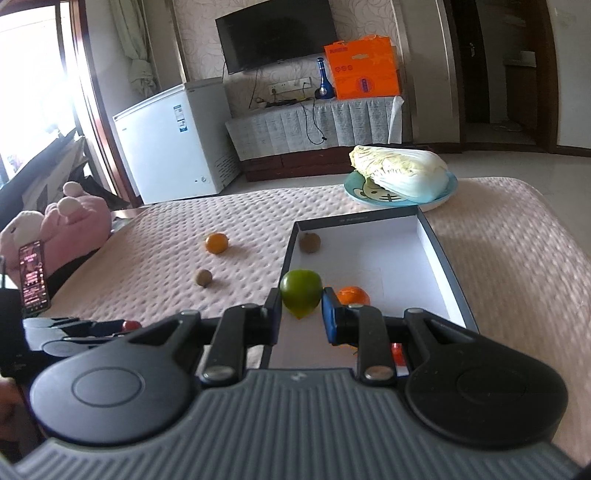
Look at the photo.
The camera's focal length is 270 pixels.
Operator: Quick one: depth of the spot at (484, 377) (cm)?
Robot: roughly 5 centimetres
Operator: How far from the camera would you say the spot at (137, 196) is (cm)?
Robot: roughly 219 centimetres
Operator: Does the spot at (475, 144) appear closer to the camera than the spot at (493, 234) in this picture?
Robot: no
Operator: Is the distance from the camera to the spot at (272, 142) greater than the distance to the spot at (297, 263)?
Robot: yes
